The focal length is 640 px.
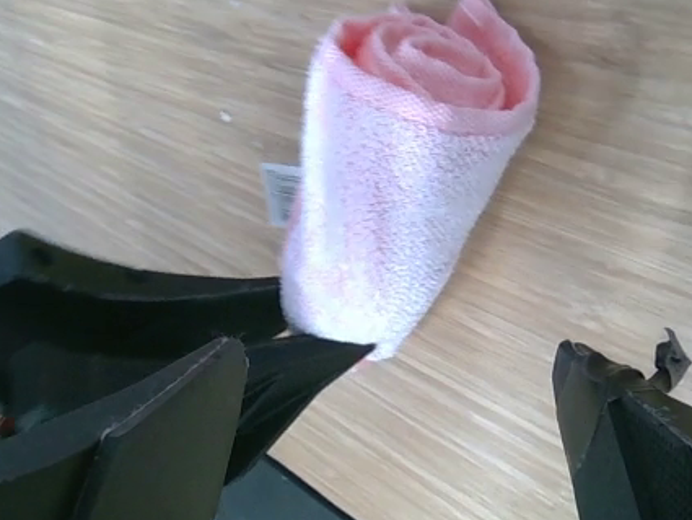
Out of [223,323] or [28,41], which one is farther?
[28,41]

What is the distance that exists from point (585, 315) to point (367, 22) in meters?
0.119

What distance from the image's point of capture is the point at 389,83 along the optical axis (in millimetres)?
166

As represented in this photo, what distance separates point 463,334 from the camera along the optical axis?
255 mm

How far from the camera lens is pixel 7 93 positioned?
49.1cm

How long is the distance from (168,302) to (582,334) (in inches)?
5.67

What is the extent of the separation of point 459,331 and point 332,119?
11.6 centimetres

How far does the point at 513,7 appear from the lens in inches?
7.61

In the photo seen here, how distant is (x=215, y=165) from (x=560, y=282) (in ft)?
0.635

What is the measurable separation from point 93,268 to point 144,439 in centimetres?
13.9

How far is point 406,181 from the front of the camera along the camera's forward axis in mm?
175

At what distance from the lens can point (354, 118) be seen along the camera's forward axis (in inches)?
6.72

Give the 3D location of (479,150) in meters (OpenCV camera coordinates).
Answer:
(0.036, -0.029, 0.168)

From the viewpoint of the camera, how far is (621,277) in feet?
0.649

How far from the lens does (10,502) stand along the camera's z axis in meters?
0.065

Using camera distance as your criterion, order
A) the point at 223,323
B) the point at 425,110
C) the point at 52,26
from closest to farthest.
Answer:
the point at 425,110 → the point at 223,323 → the point at 52,26

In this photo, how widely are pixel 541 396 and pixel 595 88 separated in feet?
0.383

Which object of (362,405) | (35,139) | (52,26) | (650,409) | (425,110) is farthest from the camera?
(35,139)

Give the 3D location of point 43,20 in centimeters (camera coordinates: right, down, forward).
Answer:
(-18.5, -14.7, 41.1)

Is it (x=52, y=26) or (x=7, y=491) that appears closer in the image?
(x=7, y=491)

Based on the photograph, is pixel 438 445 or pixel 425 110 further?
pixel 438 445

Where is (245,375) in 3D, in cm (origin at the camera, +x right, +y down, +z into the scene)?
(-2.3, 2.7, 15.0)

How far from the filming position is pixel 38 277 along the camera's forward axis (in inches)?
7.88
